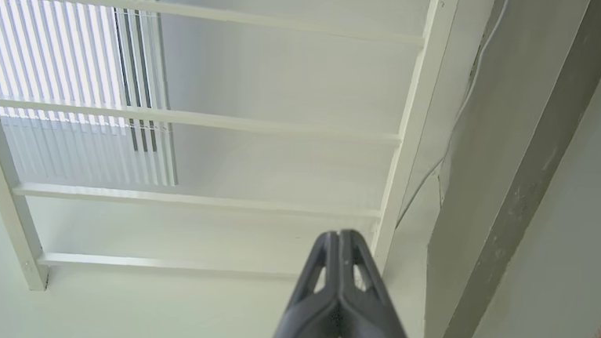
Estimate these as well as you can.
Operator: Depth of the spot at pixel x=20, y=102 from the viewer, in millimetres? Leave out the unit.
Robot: 769
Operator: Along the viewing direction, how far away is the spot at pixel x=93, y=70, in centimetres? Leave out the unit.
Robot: 87
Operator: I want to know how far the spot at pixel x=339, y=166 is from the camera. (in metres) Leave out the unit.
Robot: 1.07
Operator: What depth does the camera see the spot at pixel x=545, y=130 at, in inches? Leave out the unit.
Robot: 25
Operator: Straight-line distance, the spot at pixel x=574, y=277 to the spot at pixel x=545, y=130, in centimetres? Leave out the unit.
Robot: 25
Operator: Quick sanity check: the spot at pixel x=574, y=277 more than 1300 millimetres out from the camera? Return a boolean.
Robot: false
